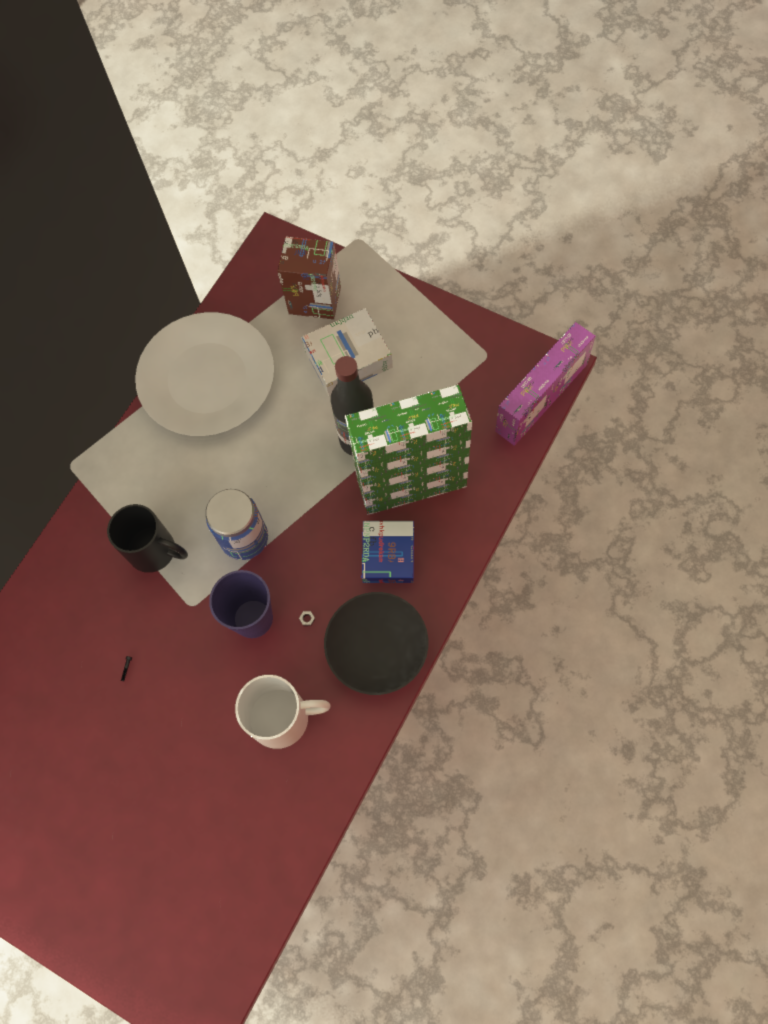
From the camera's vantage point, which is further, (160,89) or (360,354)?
(160,89)

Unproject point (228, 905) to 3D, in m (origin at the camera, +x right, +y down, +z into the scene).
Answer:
(-0.205, 0.519, 1.278)

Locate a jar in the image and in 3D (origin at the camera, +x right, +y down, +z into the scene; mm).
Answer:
(236, 524), at (-204, 17, 1342)

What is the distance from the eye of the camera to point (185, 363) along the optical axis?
156.2cm

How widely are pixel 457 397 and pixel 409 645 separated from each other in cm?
36.2

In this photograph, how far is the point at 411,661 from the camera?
1.367 meters

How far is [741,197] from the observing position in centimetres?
249.9

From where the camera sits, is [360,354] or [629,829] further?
[629,829]

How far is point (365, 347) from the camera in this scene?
4.963 feet

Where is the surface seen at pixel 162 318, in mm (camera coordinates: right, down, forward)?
(-471, -412, 2063)

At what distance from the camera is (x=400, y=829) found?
6.553 ft

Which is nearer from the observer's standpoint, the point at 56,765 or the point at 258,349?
the point at 56,765

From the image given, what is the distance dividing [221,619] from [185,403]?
0.392 metres

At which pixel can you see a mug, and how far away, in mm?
[275,711], 1360 mm

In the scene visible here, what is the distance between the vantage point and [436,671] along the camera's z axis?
2108 mm

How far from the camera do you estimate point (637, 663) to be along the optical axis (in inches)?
82.42

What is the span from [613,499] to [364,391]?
104.7 centimetres

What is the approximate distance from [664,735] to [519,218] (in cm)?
133.7

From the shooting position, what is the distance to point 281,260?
1.480 metres
